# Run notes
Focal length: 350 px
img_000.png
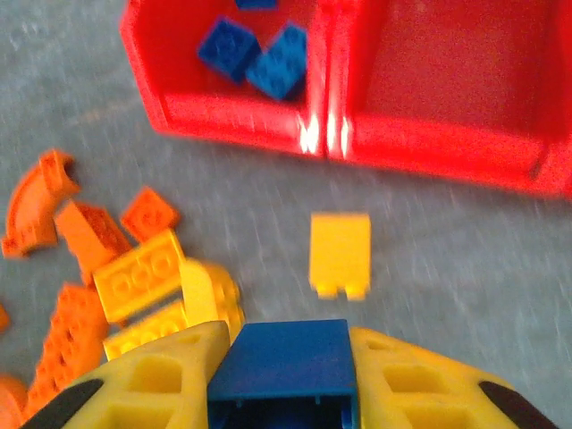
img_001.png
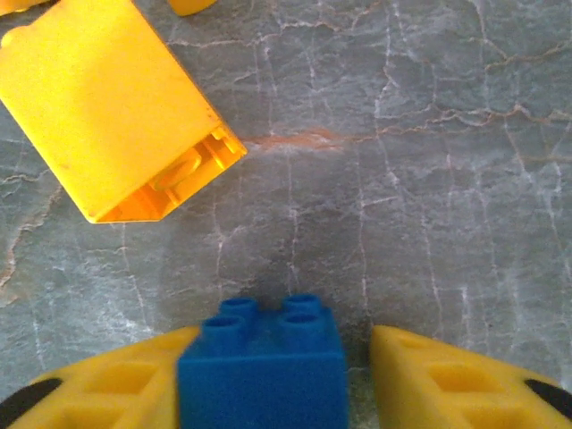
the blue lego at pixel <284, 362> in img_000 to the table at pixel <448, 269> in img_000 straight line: 15.7 centimeters
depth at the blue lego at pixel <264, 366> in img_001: 6.7 centimeters
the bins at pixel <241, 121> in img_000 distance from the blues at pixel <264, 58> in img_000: 5.3 centimeters
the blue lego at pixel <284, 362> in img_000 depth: 7.6 centimeters
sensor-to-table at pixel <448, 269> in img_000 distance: 20.2 centimeters
